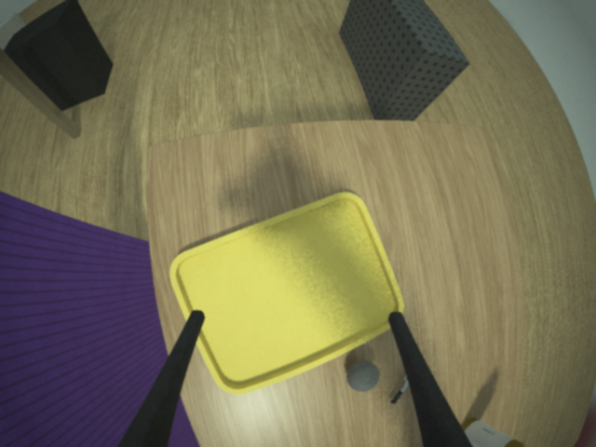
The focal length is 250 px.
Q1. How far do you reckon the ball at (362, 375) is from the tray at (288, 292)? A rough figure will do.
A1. 12 cm

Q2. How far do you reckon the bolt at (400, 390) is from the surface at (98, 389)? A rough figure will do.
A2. 67 cm

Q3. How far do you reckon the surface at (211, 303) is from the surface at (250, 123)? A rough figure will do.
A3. 107 cm

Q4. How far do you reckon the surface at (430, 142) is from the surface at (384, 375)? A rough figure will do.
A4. 34 cm

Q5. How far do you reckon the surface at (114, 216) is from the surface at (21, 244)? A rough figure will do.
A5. 78 cm

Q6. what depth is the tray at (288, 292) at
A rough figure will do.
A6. 27 cm

